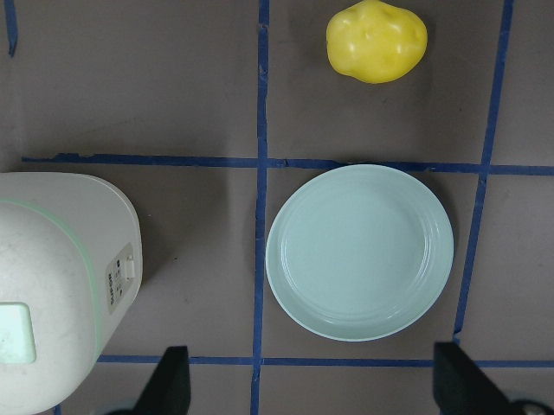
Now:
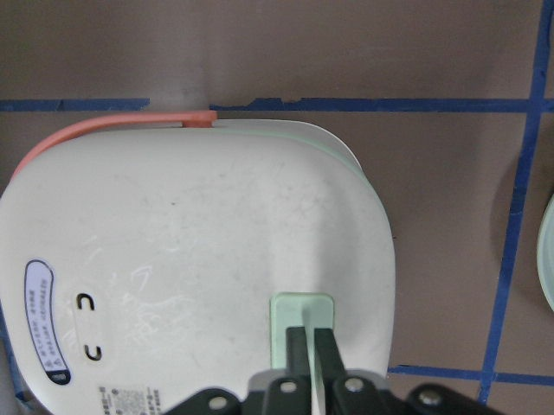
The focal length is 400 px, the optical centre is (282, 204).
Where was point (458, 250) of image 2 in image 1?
[223, 266]
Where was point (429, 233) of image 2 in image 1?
[200, 254]
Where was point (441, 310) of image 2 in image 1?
[217, 312]
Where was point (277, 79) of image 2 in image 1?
[74, 139]
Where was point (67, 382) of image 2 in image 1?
out of view
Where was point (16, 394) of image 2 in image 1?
out of view
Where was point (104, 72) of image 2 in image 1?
out of view
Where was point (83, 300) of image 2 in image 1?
out of view
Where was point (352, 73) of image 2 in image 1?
[131, 137]
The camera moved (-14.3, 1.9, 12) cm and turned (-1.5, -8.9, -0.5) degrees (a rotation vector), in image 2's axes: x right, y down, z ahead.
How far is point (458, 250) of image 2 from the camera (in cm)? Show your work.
Same point in image 1: (223, 266)
Lens distortion: small
With the camera's turn undone = (223, 266) rotated by (1.5, 8.9, 0.5) degrees = (285, 254)
Parallax in x = 285 - 458 = -173 px
Pixels from centre = 285 - 282 = 3 px
Depth = (focal length × move right - pixels from centre × move ahead) / parallax = (400 × (-14.3) - 3 × 12) / (-173) = (-5720 - 36) / (-173) = -5756 / (-173) = 33.3 cm
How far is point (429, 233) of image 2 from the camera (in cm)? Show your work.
Same point in image 1: (200, 254)
Lens distortion: small
With the camera's turn undone = (200, 254) rotated by (1.5, 8.9, 0.5) degrees = (263, 242)
Parallax in x = 263 - 429 = -166 px
Pixels from centre = 263 - 282 = -19 px
Depth = (focal length × move right - pixels from centre × move ahead) / parallax = (400 × (-14.3) - (-19) × 12) / (-166) = (-5720 - (-228)) / (-166) = -5492 / (-166) = 33.1 cm
